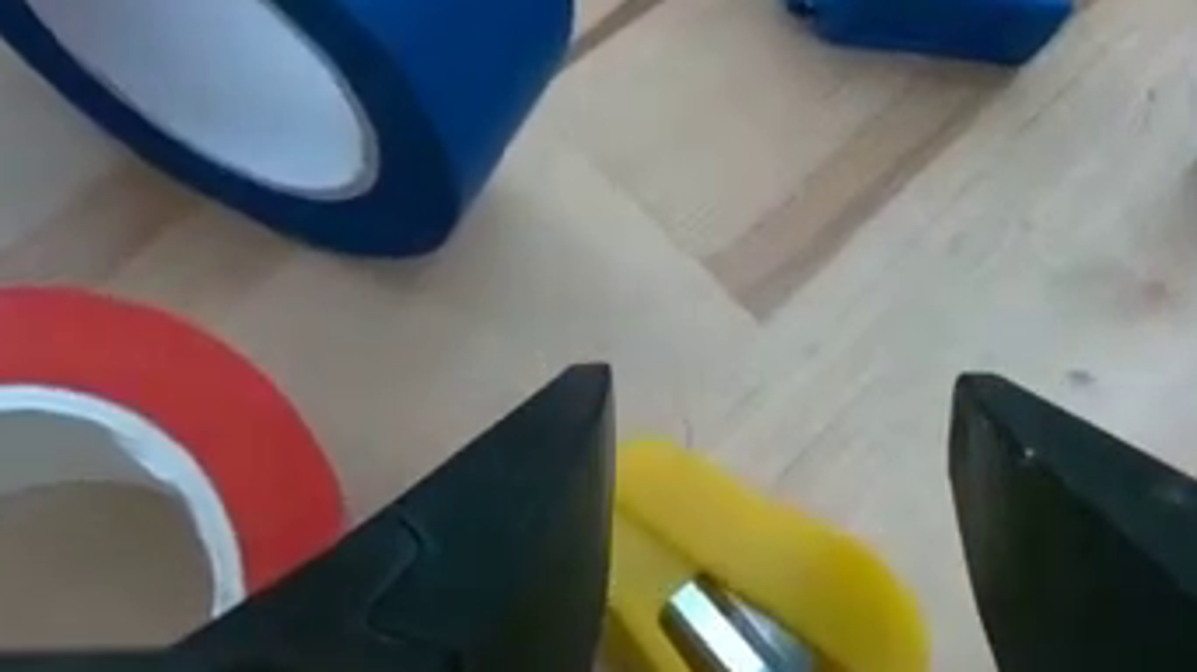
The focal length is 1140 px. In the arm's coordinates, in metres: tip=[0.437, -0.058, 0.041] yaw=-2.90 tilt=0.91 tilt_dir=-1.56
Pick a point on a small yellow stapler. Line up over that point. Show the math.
Small yellow stapler: at (768, 635)
Where the gripper would land: (751, 450)
Offset right in the image ≈ 0.002 m
Offset up in the image ≈ -0.018 m
Image right, in the arm's axes = (cos(yaw), sin(yaw)) = (cos(-2.90), sin(-2.90)) = (-0.971, -0.239)
Image up, in the arm's axes = (-sin(yaw), cos(yaw)) = (0.239, -0.971)
Move = offset right · image right + offset up · image up = 0.002 · (-0.971, -0.239) + (-0.018) · (0.239, -0.971) = (-0.006, 0.017) m
Goal = tip + move = (0.437, -0.058) + (-0.006, 0.017) = (0.431, -0.041) m
Distance to move = √((-0.006)² + 0.017²) = 0.018 m
Lined up already (within 0.02 m)? 0.018 < 0.02, so yes
